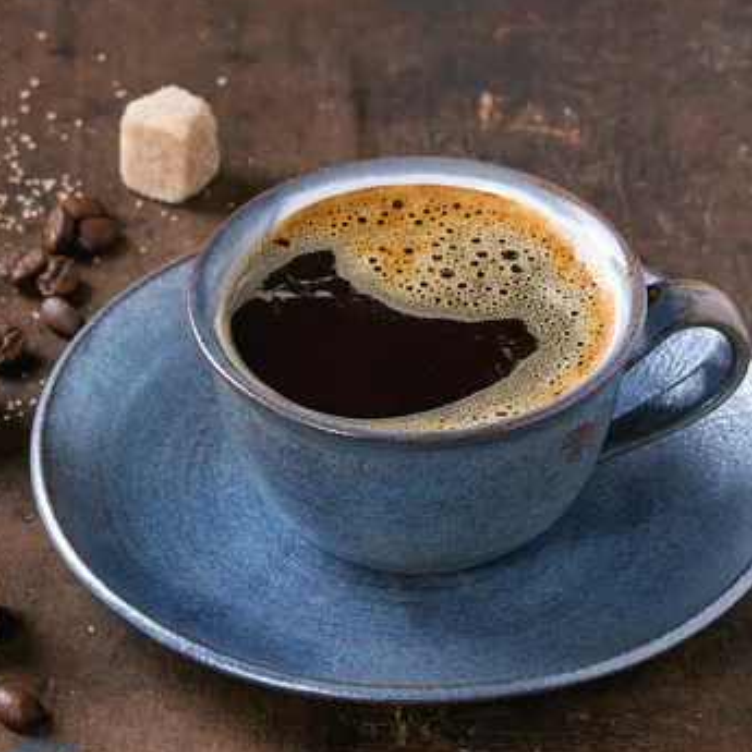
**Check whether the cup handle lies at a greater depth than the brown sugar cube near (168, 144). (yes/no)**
no

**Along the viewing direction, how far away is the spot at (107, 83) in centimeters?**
75.6

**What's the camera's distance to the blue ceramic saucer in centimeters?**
57.7

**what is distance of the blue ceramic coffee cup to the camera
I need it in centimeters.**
55.6

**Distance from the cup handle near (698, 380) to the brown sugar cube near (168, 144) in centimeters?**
15.7

